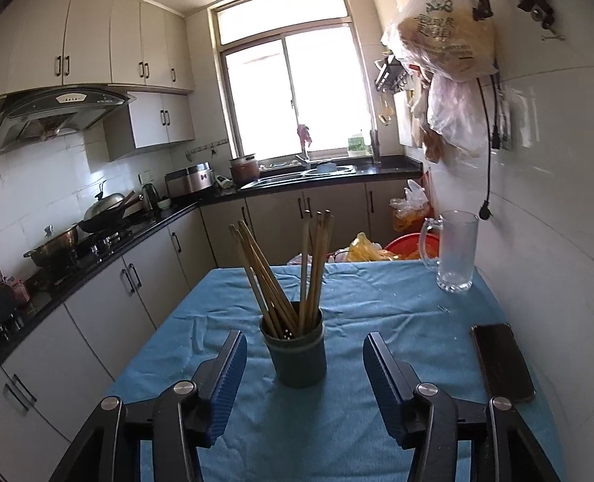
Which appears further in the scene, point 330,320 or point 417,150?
point 417,150

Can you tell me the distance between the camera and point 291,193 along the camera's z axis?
156.6cm

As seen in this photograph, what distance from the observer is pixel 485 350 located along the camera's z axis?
0.980 ft

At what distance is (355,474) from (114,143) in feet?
6.70

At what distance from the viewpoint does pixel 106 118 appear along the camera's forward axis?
135.1cm

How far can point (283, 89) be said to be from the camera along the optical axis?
191.8 centimetres

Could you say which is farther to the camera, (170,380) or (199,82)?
(199,82)

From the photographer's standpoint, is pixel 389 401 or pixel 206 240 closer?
pixel 389 401

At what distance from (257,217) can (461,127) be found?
4.322 ft

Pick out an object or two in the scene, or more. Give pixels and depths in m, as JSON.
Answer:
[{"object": "blue cloth", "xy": [352, 401], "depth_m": 0.292}]

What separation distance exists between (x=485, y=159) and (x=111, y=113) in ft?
6.71

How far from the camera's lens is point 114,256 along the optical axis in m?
1.00

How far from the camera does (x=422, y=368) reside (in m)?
0.32

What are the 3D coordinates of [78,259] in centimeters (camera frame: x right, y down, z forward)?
(-113.7, 6.0, 101.7)

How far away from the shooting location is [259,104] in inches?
78.96

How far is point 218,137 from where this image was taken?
205.7 cm

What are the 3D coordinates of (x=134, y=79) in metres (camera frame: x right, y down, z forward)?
(-1.041, -1.080, 1.228)

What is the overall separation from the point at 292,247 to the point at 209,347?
1.29 metres
